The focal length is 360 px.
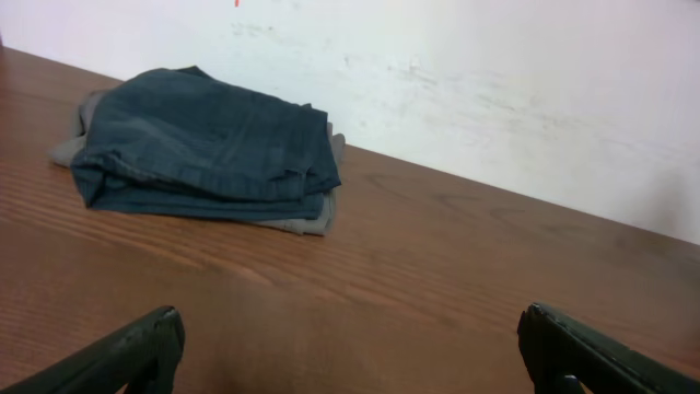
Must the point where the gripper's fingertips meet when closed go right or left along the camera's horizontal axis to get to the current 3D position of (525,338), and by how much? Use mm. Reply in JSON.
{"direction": "right", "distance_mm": 46}

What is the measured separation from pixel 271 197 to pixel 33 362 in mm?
214

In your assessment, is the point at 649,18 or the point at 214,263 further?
the point at 649,18

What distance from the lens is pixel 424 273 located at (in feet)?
1.264

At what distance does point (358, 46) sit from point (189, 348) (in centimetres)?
44.9

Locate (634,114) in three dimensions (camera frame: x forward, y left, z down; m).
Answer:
(0.565, -0.454, -0.134)

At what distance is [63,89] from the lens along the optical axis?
489 millimetres

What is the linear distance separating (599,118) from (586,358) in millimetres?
634

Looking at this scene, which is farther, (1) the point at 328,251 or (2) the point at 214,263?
(1) the point at 328,251

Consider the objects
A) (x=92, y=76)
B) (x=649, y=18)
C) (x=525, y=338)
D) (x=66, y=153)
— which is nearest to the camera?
(x=525, y=338)

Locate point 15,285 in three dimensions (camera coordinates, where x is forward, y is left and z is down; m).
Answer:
(0.247, 0.236, 0.061)

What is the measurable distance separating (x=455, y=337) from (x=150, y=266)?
272mm

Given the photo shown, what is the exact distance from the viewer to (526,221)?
0.563 meters

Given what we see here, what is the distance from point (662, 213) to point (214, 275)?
0.783m

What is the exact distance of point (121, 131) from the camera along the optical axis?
344 mm

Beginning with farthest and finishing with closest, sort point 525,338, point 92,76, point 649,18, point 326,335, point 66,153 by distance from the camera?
1. point 92,76
2. point 649,18
3. point 66,153
4. point 326,335
5. point 525,338

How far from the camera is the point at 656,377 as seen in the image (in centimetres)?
6.1

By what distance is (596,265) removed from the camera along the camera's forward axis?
51.2 centimetres

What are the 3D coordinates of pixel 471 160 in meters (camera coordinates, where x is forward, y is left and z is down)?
(0.614, -0.206, -0.065)

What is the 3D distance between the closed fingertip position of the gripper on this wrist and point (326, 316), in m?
0.218

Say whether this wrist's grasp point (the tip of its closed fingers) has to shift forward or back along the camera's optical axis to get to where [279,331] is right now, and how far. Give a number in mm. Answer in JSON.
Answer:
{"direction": "forward", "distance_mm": 181}

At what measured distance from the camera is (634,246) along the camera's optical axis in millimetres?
605

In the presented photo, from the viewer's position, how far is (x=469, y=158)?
0.612 m

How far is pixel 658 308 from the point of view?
466mm

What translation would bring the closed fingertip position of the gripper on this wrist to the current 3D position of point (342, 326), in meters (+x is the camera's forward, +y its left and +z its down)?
(0.202, 0.007, 0.074)

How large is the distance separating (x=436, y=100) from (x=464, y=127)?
2.65 inches

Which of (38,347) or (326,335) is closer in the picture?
(38,347)
